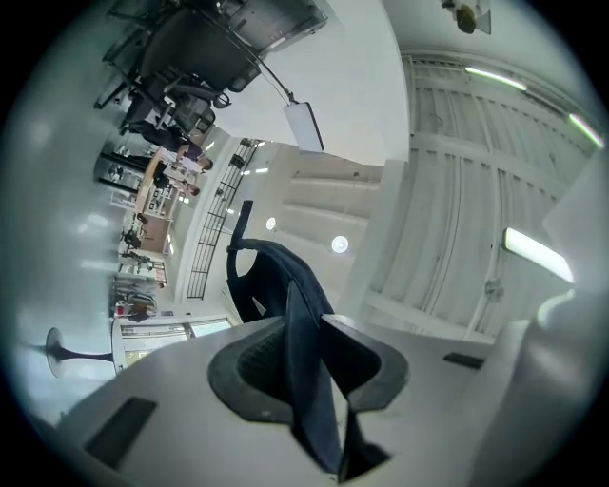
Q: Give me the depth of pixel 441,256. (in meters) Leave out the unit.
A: 1.109
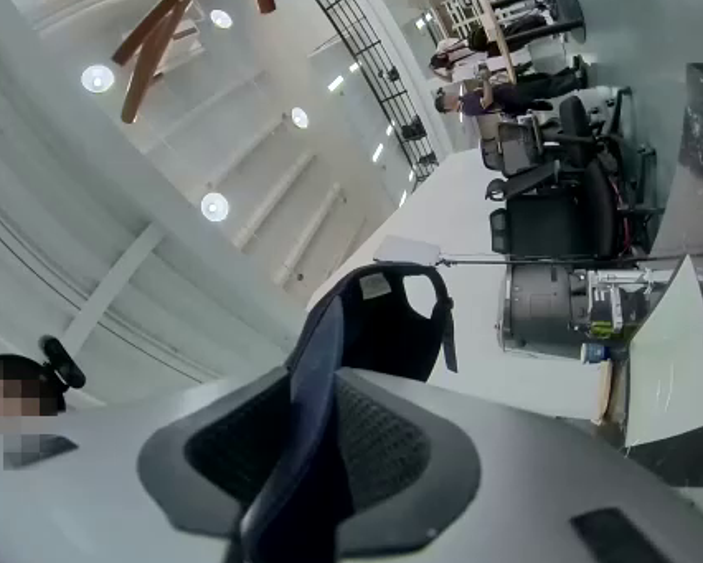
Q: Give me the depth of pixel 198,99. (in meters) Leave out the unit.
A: 3.656
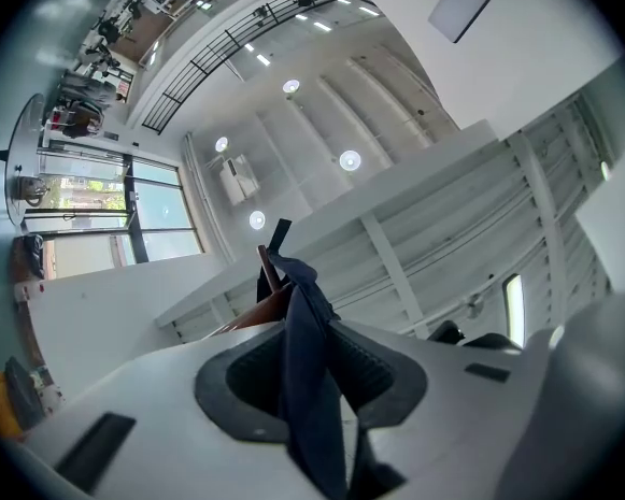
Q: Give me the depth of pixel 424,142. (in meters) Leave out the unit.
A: 3.857
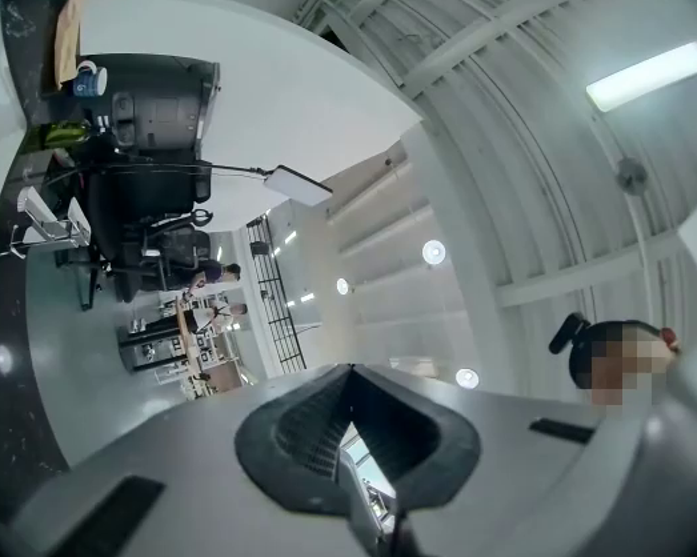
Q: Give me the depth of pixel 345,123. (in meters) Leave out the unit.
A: 1.360
